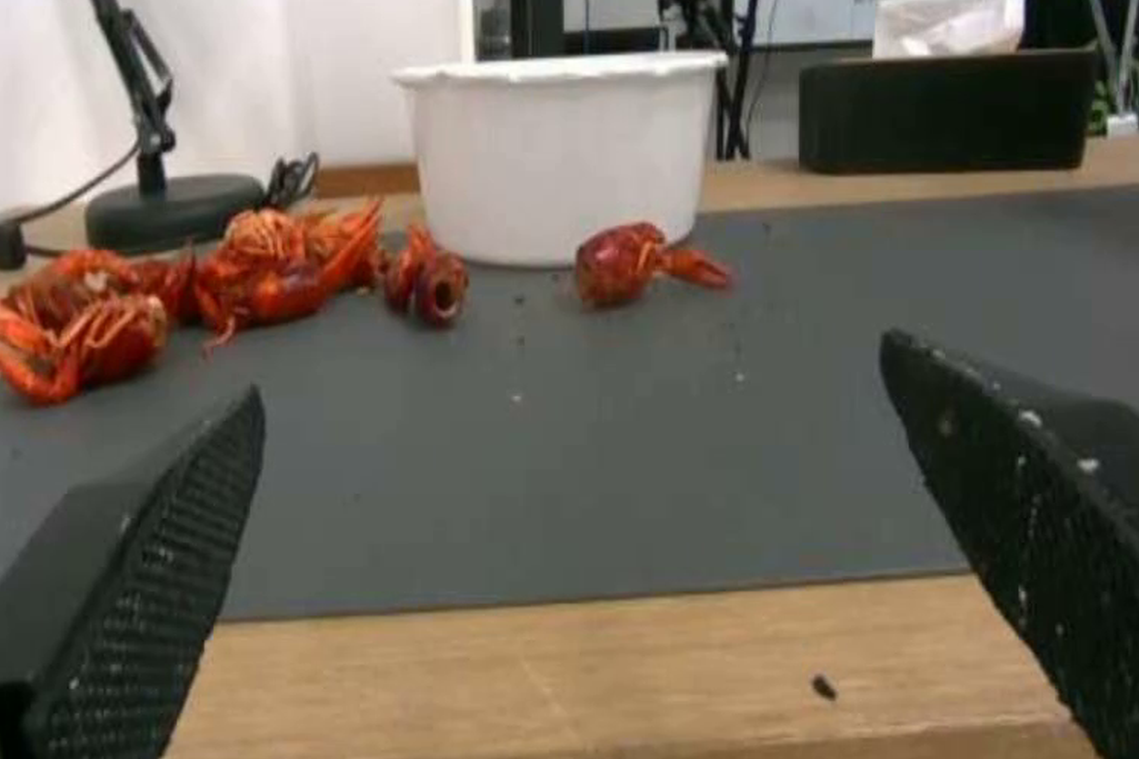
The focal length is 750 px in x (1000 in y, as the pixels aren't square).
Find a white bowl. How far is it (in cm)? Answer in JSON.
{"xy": [560, 150], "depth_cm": 42.8}
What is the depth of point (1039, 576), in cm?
8.7
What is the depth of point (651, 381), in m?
0.307
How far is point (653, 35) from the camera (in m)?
2.502
